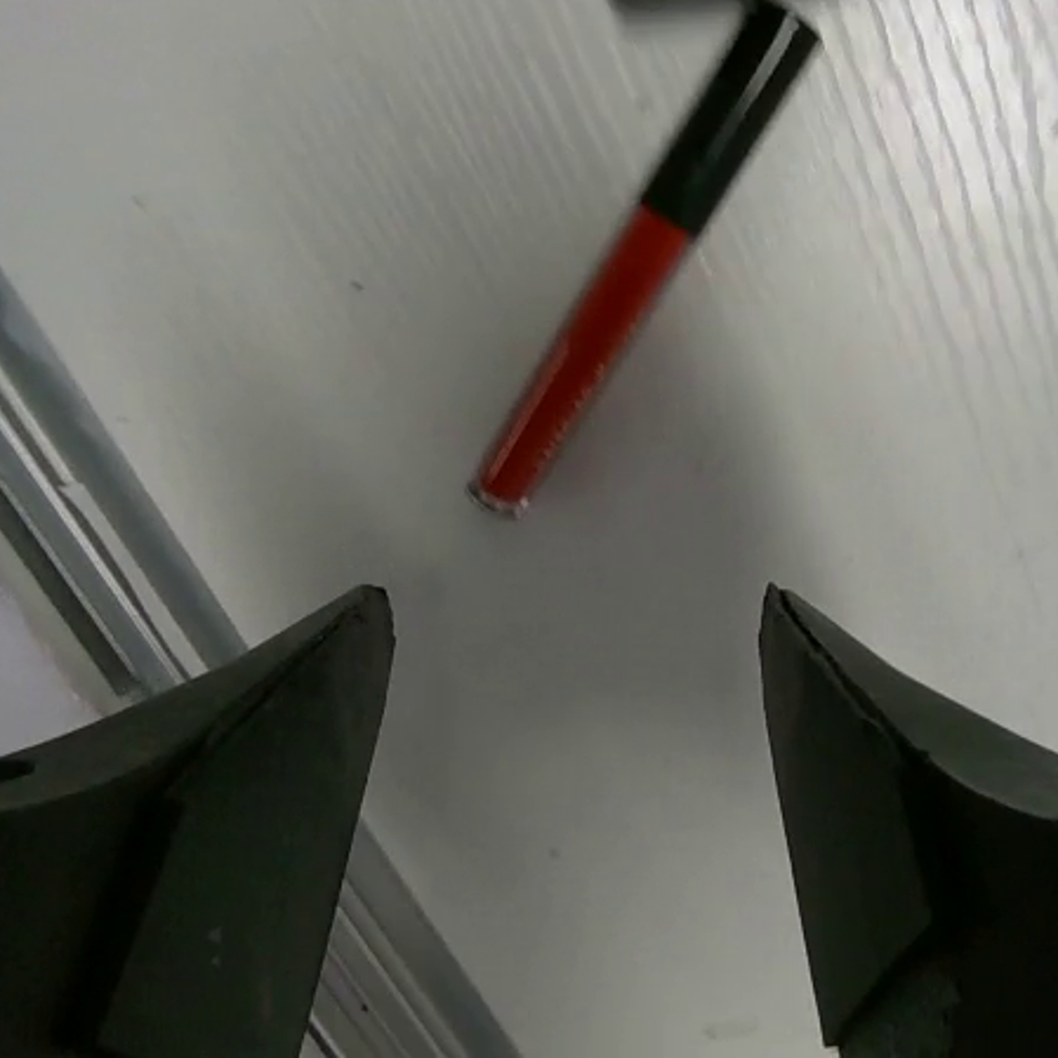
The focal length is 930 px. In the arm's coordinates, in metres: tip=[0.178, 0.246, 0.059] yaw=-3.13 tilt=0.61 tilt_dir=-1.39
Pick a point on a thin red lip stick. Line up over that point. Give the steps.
Thin red lip stick: at (771, 45)
Where the gripper would land: (608, 525)
Error right in the image ≈ 0.029 m
Error up in the image ≈ 0.088 m
Image right, in the arm's axes = (cos(yaw), sin(yaw)) = (cos(-3.13), sin(-3.13)) = (-1.000, -0.012)
Image up, in the arm's axes = (-sin(yaw), cos(yaw)) = (0.012, -1.000)
Move = error right × image right + error up × image up = 0.029 × (-1.000, -0.012) + 0.088 × (0.012, -1.000) = (-0.028, -0.088) m
Target = tip + move = (0.178, 0.246) + (-0.028, -0.088) = (0.150, 0.158) m
Length of the move = √((-0.028)² + (-0.088)²) = 0.092 m
Lined up already (within 0.02 m)? 0.092 ≥ 0.02, so no
